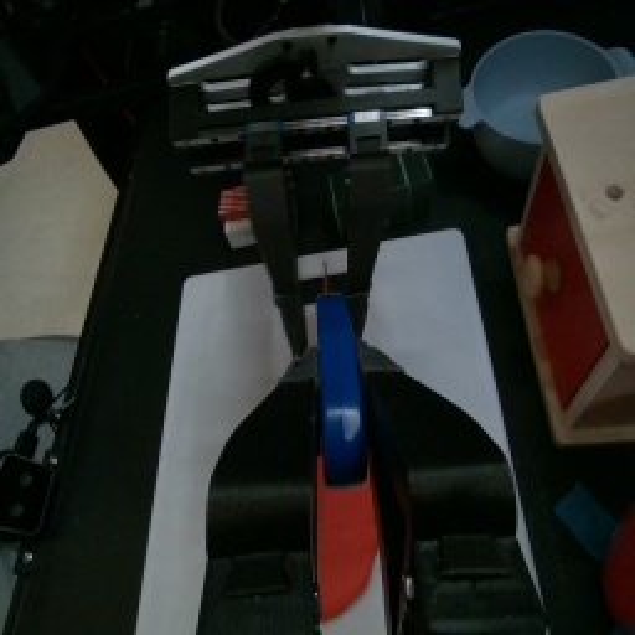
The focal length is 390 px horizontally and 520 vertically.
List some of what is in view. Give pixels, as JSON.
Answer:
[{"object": "blue bowl", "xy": [534, 90]}]

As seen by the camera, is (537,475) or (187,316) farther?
(187,316)

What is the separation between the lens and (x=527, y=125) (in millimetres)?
411

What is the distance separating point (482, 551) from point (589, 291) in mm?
223

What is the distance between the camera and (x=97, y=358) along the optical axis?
418 mm

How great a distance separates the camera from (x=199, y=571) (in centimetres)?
30.3

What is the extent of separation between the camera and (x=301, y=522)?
0.231 feet

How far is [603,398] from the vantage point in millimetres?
246

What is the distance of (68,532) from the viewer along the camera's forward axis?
13.34 inches

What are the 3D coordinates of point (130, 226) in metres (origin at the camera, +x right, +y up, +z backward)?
(-0.242, 0.089, -0.503)

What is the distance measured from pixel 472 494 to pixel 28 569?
397mm

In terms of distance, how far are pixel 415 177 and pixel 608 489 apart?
251mm

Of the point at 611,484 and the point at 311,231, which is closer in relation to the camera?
the point at 611,484

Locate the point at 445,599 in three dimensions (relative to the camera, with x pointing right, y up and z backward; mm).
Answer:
(22, -35, -65)

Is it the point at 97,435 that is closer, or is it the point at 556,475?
the point at 556,475

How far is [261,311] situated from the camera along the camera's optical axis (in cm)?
40.2

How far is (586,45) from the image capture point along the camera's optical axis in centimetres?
37.0

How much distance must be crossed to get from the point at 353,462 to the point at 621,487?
0.28m
